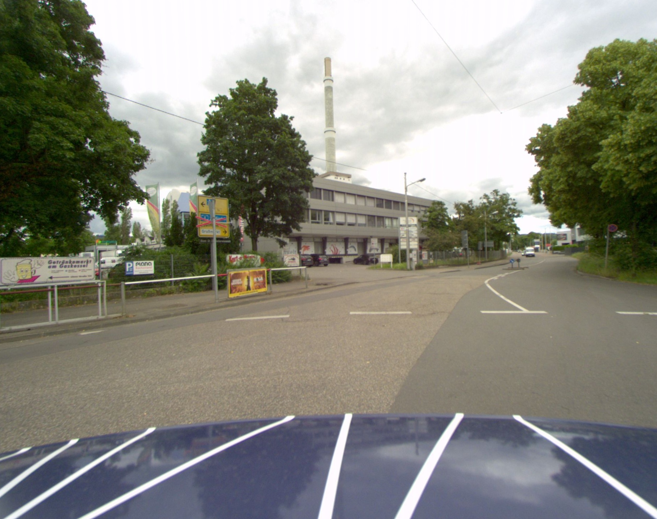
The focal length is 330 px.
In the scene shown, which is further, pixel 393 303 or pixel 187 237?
pixel 187 237

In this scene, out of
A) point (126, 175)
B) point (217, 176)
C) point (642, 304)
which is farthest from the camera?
point (217, 176)

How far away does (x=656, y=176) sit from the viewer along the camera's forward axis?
10.6 metres

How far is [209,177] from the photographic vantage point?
1969cm

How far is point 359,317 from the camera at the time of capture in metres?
8.60

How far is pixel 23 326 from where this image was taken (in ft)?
29.8

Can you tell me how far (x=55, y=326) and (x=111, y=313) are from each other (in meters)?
1.83

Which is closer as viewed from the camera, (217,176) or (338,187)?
(217,176)

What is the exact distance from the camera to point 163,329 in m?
8.24

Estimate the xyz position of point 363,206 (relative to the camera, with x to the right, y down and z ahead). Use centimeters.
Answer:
(591, -875, 5342)

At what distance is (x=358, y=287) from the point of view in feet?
57.3

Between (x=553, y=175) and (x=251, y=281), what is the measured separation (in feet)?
59.0

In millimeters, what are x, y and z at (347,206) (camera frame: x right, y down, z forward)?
(3133, -8335, 50662)

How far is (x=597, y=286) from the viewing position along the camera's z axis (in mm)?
14489

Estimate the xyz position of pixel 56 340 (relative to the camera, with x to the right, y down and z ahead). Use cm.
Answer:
(-591, 176, 765)

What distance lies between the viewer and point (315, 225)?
1820 inches

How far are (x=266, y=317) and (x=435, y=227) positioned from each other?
38.7m

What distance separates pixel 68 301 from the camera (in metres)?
11.4

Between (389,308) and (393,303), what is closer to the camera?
(389,308)

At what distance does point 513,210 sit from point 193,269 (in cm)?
6906

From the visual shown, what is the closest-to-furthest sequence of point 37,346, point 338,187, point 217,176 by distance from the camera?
point 37,346
point 217,176
point 338,187

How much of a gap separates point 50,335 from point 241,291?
4979 mm

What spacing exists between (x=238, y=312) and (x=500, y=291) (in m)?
10.1
